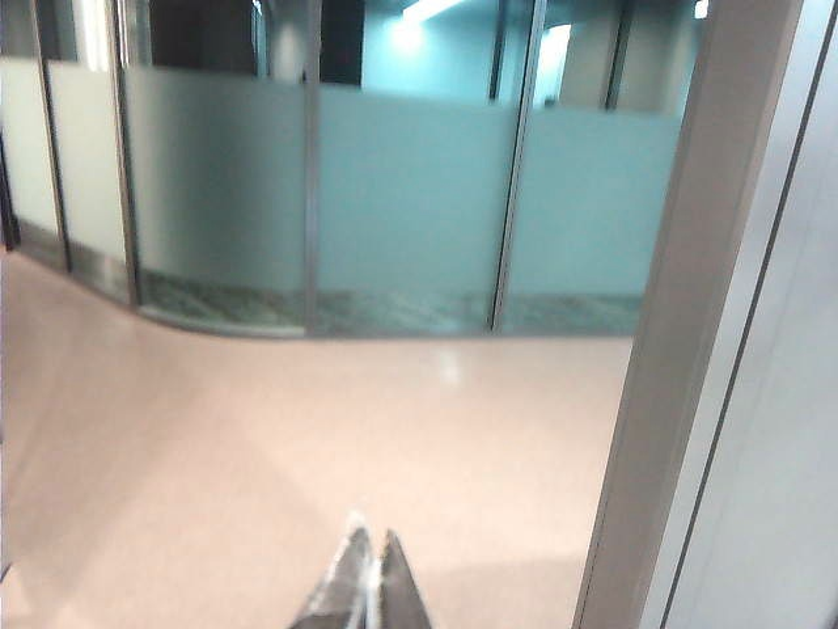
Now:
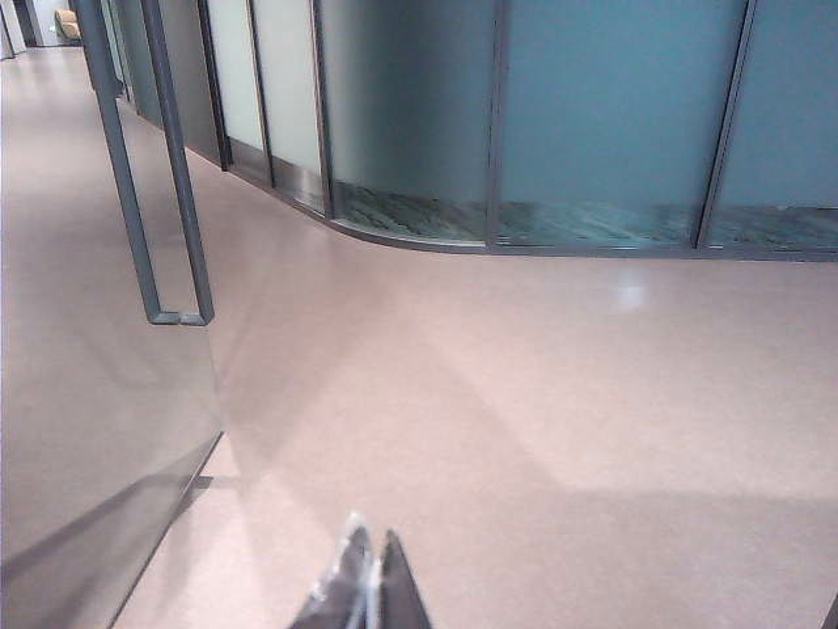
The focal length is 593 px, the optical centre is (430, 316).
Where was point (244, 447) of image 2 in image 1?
[37, 579]
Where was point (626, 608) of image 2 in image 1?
out of view
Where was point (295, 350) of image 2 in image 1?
[96, 460]
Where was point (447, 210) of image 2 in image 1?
[265, 295]
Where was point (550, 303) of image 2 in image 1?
[368, 387]
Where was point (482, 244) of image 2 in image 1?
[302, 330]
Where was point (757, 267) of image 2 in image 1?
[542, 344]
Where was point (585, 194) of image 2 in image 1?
[396, 282]
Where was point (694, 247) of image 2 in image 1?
[491, 327]
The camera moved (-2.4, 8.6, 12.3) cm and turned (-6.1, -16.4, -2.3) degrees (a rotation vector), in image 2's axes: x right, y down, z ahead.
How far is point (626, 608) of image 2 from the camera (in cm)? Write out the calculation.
Same point in image 1: out of view, so can't triangulate
Depth by eye ~ 106.3 cm
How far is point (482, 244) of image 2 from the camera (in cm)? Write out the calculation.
Same point in image 1: (302, 330)
Lens distortion: small
Corrected for the turn = (302, 330) rotated by (6.1, 16.4, 2.3) degrees = (475, 265)
Parallax in y = 265 - 244 = 21 px
Pixels from centre = 265 - 316 = -51 px
Depth = (focal length * move down - pixels from centre * move ahead) / parallax = (593 * 8.6 - (-51) * 12.3) / 21 = (5099.8 - (-627.3)) / 21 = 5727.1 / 21 = 272.7 cm
